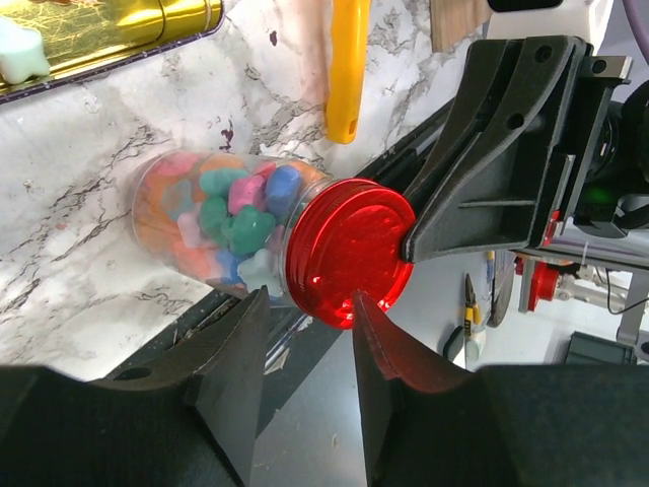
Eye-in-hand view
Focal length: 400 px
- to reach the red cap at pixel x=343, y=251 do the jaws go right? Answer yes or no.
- Yes.
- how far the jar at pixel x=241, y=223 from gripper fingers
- ~4.8 cm.
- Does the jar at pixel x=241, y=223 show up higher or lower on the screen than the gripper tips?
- Higher.
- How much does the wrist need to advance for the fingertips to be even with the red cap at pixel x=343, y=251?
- ~1.8 cm.
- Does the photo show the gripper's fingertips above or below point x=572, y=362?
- Above.
